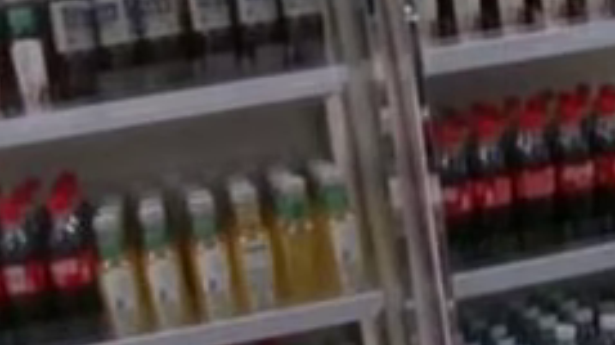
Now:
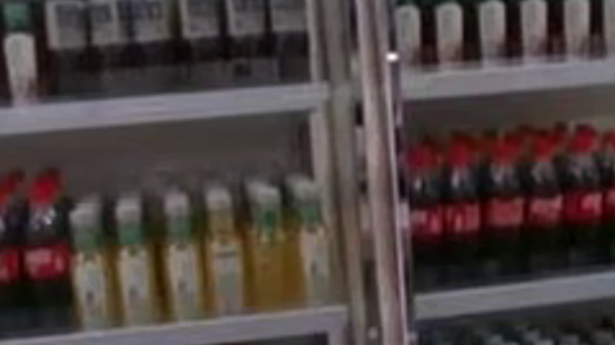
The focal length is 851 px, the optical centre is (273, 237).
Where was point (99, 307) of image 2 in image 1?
[129, 313]
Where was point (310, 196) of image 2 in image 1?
[336, 182]
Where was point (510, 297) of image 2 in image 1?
[548, 269]
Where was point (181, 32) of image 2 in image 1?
[191, 24]
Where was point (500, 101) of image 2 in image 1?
[521, 69]
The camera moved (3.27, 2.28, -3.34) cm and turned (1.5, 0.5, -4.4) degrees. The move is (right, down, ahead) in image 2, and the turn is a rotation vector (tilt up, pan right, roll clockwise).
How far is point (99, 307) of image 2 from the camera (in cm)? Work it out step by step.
Match in image 1: (129, 313)
Lens distortion: small
Corrected for the turn = (129, 313) rotated by (-1.5, -0.5, 4.4) degrees = (115, 324)
Parallax in y = 324 - 307 = 17 px
Pixels from centre = 324 - 237 = 87 px
Depth = (focal length · move down - pixels from centre · move ahead) / parallax = (851 · 2.28 - 87 · (-3.34)) / 17 = (1940.28 - (-290.58)) / 17 = 2230.86 / 17 = 131.2 cm
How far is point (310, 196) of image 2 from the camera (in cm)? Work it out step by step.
Match in image 1: (336, 182)
Lens distortion: small
Corrected for the turn = (336, 182) rotated by (-1.5, -0.5, 4.4) degrees = (332, 209)
Parallax in x = 332 - 310 = 22 px
Pixels from centre = 332 - 273 = 59 px
Depth = (focal length · move right - pixels from centre · move ahead) / parallax = (851 · 3.27 - 59 · (-3.34)) / 22 = (2782.77 - (-197.06)) / 22 = 2979.83 / 22 = 135.4 cm
